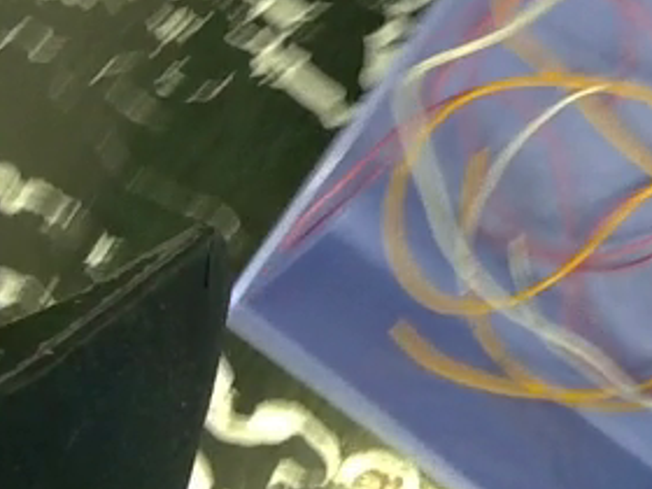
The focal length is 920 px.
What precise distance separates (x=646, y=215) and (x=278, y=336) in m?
0.113

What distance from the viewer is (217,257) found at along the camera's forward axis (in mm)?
152

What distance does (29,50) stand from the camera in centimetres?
33.0

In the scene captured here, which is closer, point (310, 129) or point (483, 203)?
point (483, 203)

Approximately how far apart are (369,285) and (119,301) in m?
0.171

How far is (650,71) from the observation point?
24.9 centimetres

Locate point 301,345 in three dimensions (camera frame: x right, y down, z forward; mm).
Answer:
(-5, 25, 244)

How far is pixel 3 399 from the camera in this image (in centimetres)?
9.1

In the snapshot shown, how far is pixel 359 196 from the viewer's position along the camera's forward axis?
0.290m

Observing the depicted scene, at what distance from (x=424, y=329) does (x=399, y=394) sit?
3.8cm

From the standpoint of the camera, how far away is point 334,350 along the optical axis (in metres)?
0.250

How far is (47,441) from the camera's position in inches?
3.89

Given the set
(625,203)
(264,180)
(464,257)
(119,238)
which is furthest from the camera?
(119,238)

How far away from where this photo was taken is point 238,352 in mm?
337

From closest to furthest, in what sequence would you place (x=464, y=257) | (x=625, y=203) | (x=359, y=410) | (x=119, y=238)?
(x=359, y=410)
(x=625, y=203)
(x=464, y=257)
(x=119, y=238)

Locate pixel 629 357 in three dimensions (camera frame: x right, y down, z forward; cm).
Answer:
(9.4, 3.6, 27.9)

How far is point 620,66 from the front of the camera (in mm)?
252

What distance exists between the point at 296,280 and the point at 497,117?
0.249 ft

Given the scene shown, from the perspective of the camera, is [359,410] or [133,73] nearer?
[359,410]

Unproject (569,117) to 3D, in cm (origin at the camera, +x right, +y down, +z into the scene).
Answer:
(7.2, -3.7, 26.2)

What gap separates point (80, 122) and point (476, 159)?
0.141 m

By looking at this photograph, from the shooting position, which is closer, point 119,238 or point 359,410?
point 359,410

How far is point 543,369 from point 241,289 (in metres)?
0.108
